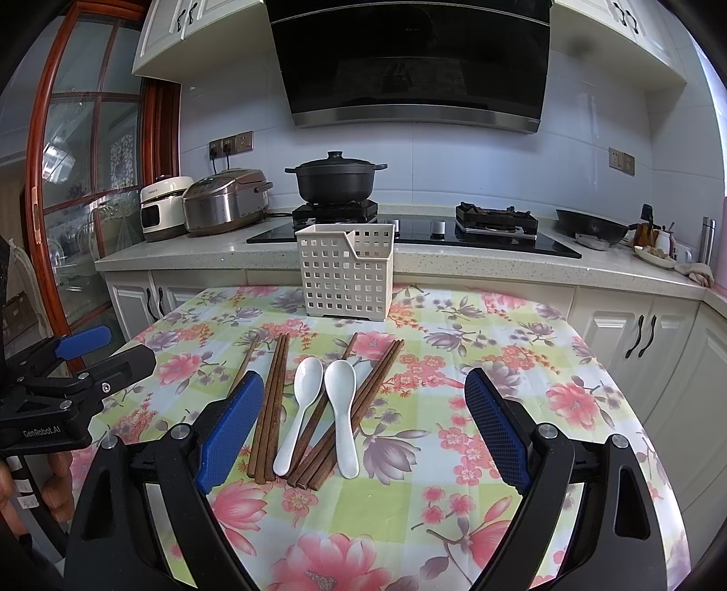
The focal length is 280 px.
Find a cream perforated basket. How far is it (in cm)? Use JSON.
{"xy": [346, 261], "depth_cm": 42.7}
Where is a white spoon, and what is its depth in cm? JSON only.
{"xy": [309, 374], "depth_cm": 31.2}
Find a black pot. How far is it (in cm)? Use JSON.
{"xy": [336, 179], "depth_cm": 68.2}
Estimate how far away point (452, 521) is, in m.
0.157
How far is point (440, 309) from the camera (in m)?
0.498
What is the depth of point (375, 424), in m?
0.261
